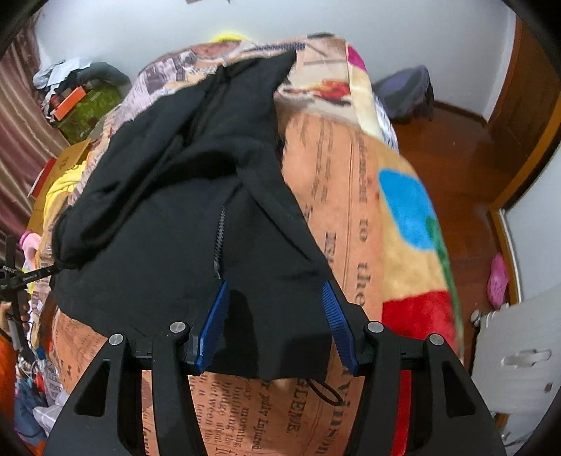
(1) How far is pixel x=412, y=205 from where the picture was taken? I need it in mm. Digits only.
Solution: 206
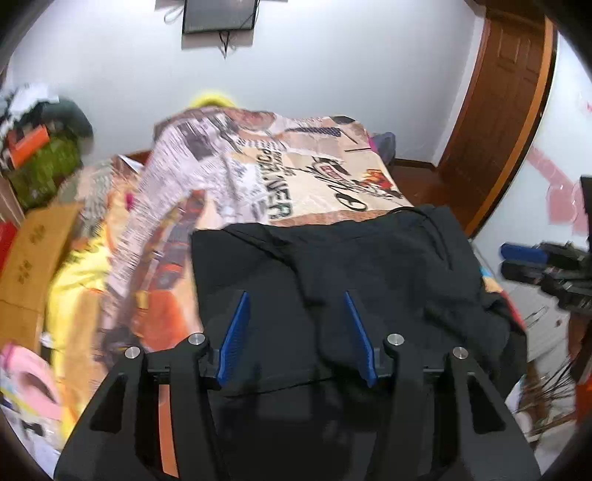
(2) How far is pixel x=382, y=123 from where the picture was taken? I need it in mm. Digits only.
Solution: 1552
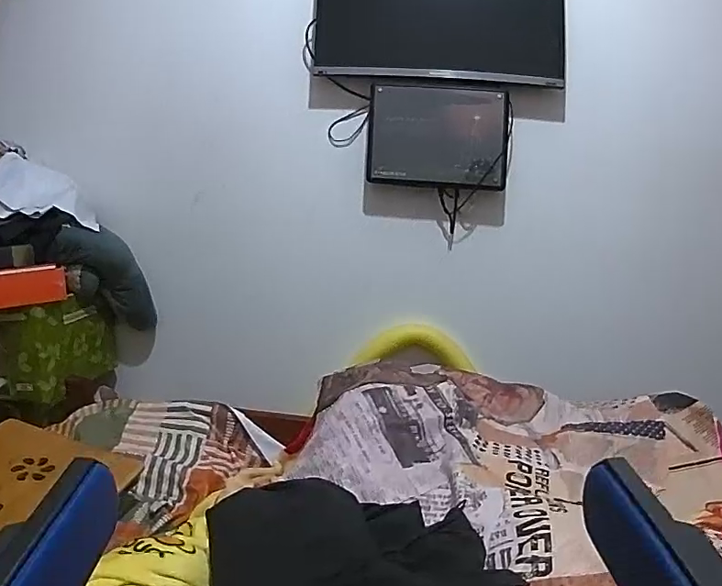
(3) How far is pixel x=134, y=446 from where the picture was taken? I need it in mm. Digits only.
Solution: 1058
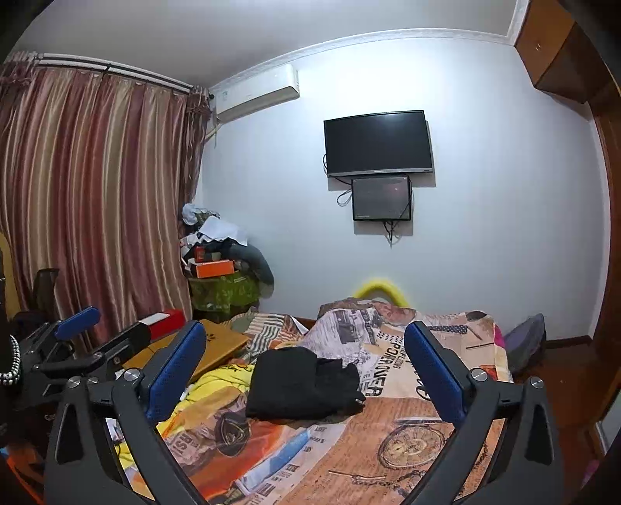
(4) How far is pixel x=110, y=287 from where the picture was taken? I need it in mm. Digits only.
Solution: 1218
